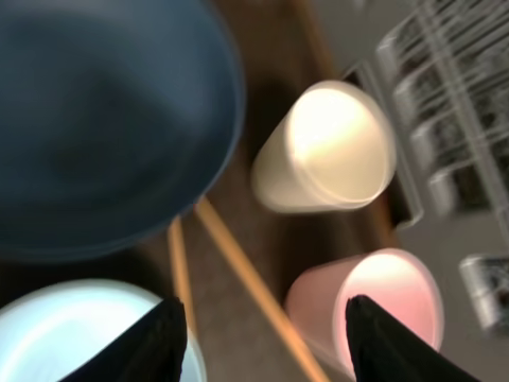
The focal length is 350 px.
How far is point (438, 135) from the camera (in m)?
0.265
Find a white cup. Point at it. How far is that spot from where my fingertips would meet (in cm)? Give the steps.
Where the fingertips would meet: pixel (259, 313), depth: about 9.5 cm
White cup: pixel (295, 178), depth: about 19.8 cm
Ahead = object depth - fingertip depth = 19.8 - 9.5 = 10.3 cm
Right of the fingertips: about 1.9 cm
Down from the fingertips: about -4.1 cm
Straight-line distance = sqrt(ahead^2 + right^2 + down^2) = sqrt(10.3^2 + 1.9^2 + (-4.1)^2) = 11.2 cm
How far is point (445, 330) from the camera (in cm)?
29.8
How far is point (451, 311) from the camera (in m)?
0.289
